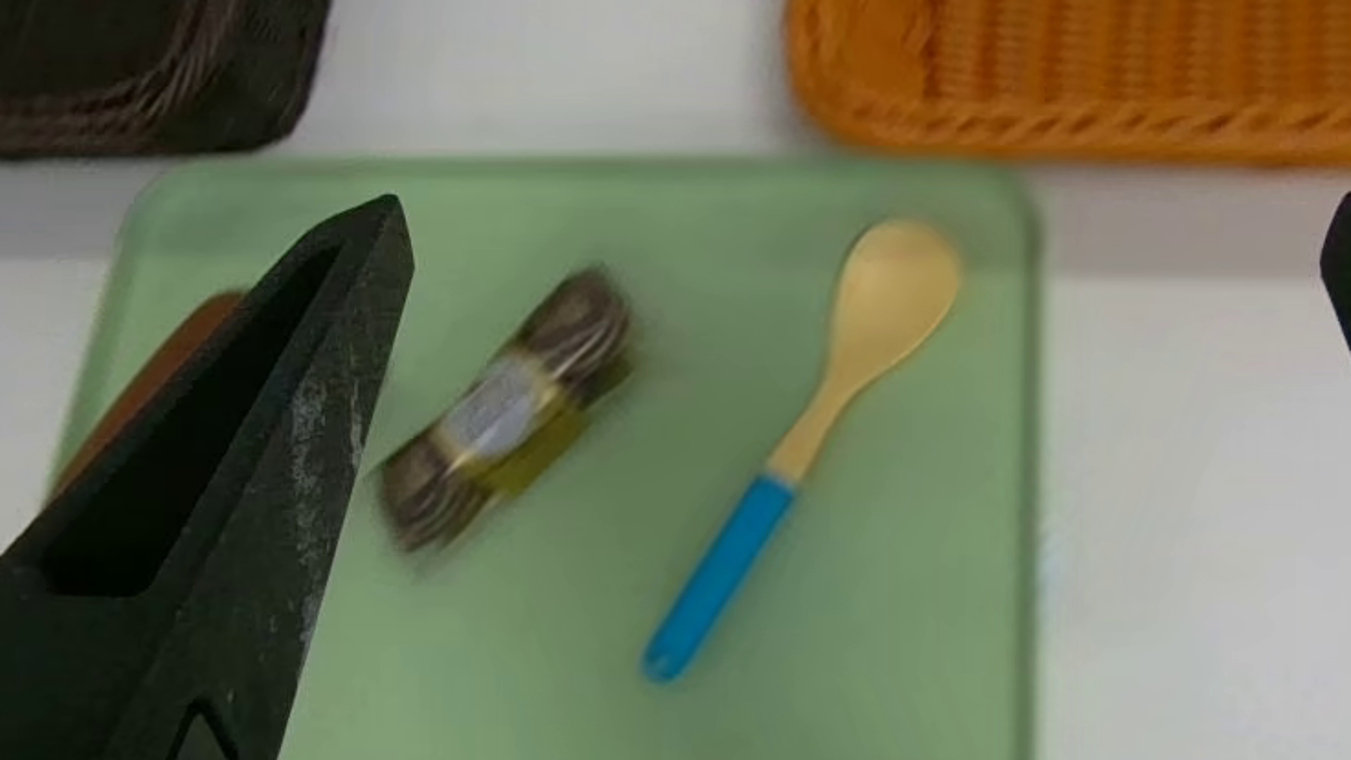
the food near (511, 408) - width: 41 millimetres
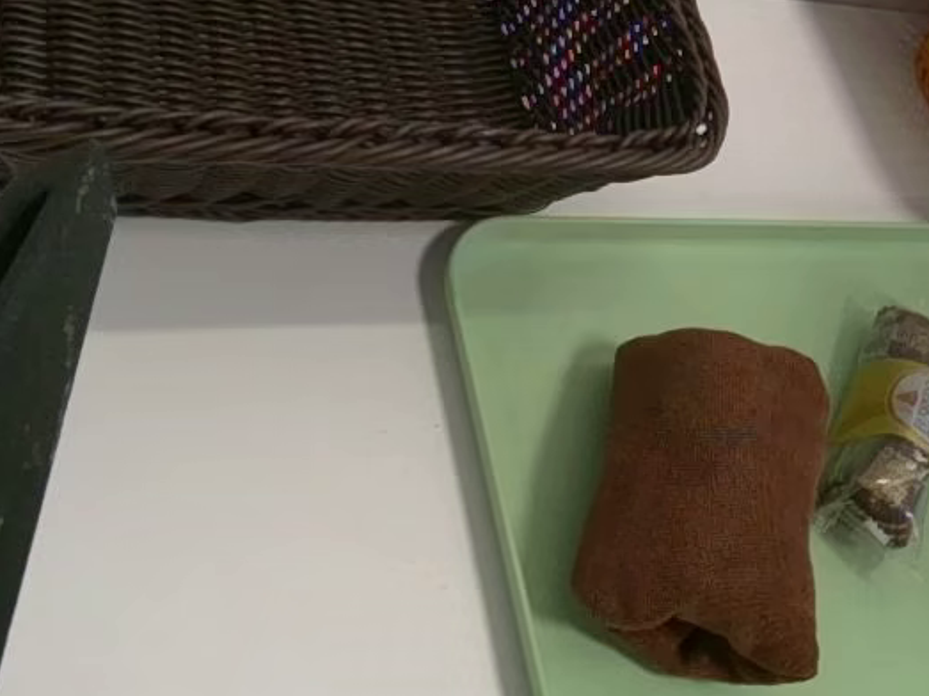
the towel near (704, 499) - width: 78 millimetres
